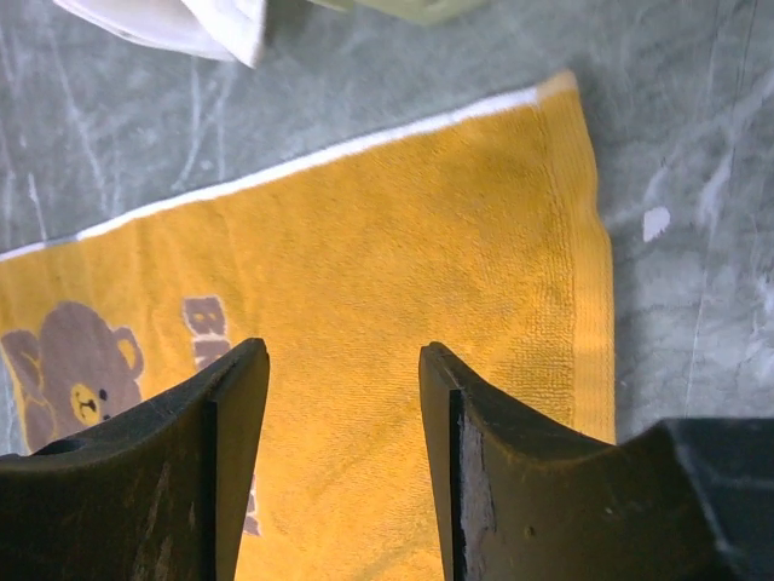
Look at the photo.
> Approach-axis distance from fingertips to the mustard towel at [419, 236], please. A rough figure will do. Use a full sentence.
Along the tool axis, the mustard towel at [419, 236] sits beyond the tool tip by 7 centimetres.
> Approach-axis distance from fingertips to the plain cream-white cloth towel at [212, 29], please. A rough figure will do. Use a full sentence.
Along the tool axis, the plain cream-white cloth towel at [212, 29] sits beyond the tool tip by 15 centimetres.
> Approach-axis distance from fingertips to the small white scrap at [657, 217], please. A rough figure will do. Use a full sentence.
Along the tool axis, the small white scrap at [657, 217] sits beyond the tool tip by 4 centimetres.
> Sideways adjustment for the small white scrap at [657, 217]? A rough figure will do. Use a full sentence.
The TCP must translate sideways to align with the small white scrap at [657, 217], by 10 centimetres right.
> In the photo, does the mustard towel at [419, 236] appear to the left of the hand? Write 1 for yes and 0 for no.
0
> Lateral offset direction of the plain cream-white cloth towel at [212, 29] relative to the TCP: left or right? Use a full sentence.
To grasp the plain cream-white cloth towel at [212, 29], the jaws have to slide left.
